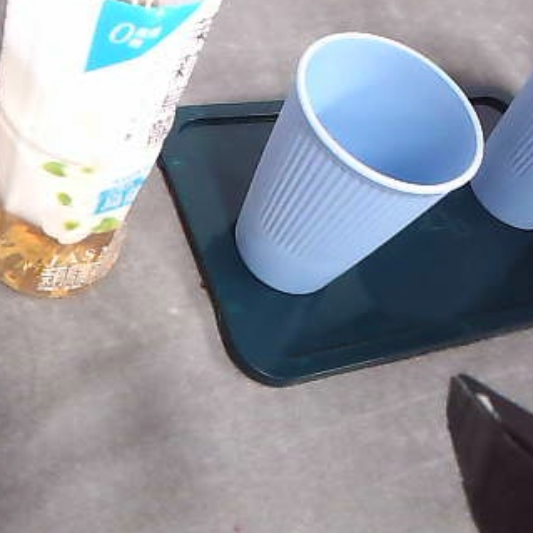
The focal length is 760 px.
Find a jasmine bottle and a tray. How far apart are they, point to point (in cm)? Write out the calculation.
Jasmine bottle: pixel (102, 69), depth ≈ 22.0 cm
Tray: pixel (411, 303), depth ≈ 39.0 cm
Offset in the image plane ≈ 16.1 cm
Depth offset = 39.0 − 22.0 = 17.0 cm
Total distance = √(offset in the image plane² + depth offset²) = √(16.1² + 17.0²) = 23.4 cm
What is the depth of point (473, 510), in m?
0.112
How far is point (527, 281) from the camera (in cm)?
42.3
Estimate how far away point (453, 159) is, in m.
0.315
